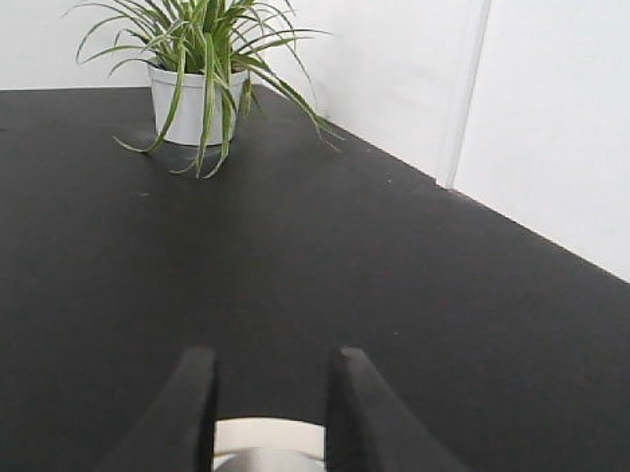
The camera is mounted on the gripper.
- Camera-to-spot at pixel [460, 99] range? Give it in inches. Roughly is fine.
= 41
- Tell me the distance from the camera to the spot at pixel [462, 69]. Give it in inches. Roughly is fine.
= 41
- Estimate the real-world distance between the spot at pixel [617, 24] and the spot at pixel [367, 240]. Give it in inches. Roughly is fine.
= 15
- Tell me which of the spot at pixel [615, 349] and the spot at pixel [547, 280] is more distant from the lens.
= spot at pixel [547, 280]
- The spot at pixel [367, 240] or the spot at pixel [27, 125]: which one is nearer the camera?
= spot at pixel [367, 240]
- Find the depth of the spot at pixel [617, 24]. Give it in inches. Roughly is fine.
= 32
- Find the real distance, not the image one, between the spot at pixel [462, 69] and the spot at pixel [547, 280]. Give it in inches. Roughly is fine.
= 15
